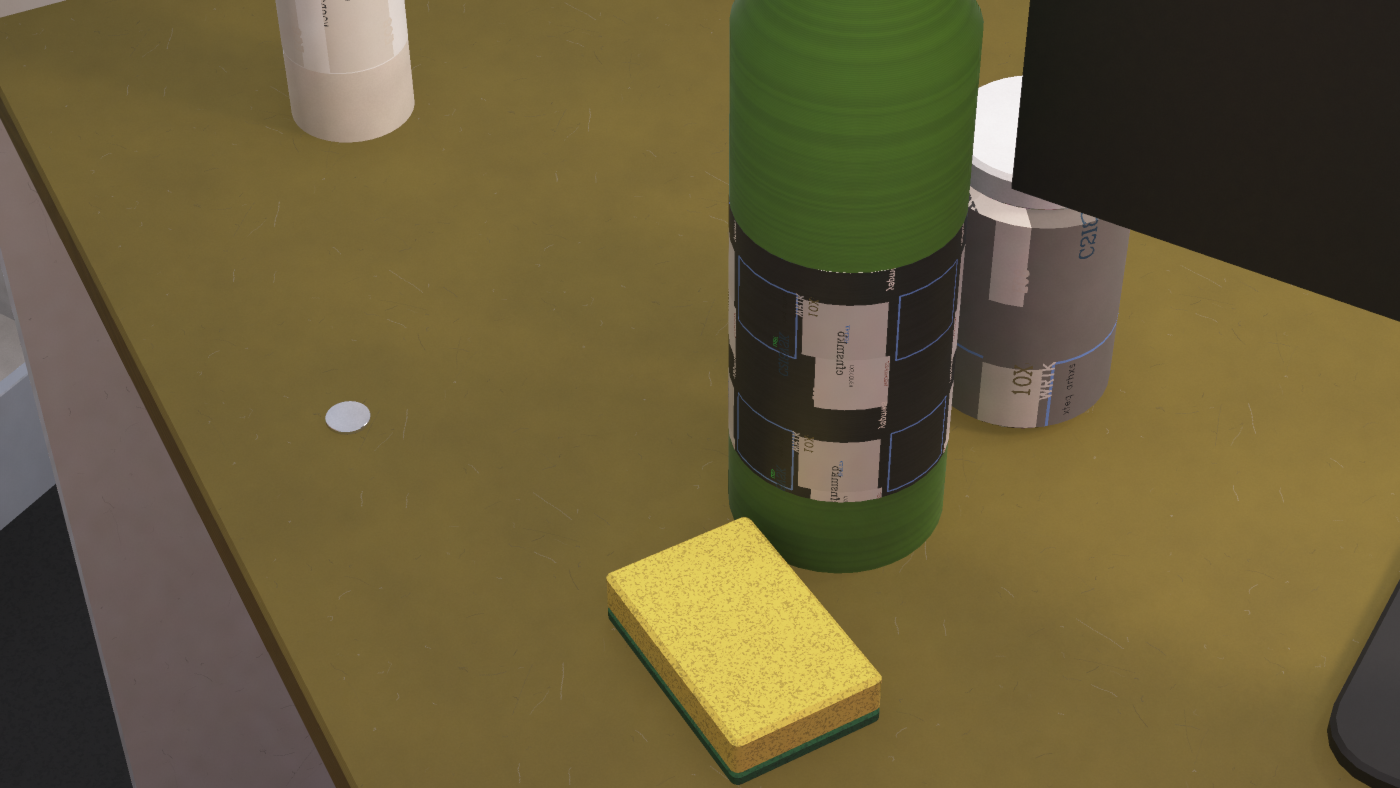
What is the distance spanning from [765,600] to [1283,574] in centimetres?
21.1

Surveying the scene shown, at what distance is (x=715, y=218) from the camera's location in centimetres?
115.7

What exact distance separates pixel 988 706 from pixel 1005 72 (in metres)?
0.41

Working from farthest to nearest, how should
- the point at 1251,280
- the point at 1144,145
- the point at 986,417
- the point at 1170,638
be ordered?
the point at 1251,280, the point at 986,417, the point at 1170,638, the point at 1144,145

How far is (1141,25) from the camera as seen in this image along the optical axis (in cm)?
86.0

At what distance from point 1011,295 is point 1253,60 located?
0.18 metres

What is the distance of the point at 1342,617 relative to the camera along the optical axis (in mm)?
972

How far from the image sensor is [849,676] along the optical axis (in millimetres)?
918

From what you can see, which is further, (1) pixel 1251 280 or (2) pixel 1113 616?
(1) pixel 1251 280

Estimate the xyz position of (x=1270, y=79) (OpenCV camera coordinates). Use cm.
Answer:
(19.3, -10.6, 84.6)

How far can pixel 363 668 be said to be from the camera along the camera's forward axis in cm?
95.5

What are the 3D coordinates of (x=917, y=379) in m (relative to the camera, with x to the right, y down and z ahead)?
(0.081, -0.005, 0.932)

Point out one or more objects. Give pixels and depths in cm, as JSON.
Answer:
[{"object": "coin", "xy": [348, 417], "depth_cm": 105.6}]

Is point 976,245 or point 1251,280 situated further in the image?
point 1251,280

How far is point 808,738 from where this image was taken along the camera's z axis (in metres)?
0.92

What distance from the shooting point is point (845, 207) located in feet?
2.84

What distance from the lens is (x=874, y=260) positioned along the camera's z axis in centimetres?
88.2

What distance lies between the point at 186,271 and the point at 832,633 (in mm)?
373
